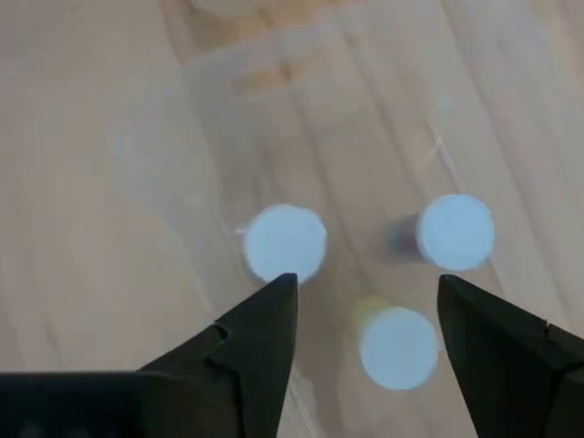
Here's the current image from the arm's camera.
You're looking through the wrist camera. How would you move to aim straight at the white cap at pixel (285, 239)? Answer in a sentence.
You point straight at the white cap at pixel (285, 239) after moving 27 mm to the left and 5 mm up.
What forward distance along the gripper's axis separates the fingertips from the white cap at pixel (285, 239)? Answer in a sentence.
In the gripper's forward direction, the gap from the tips to the white cap at pixel (285, 239) measures 22 mm.
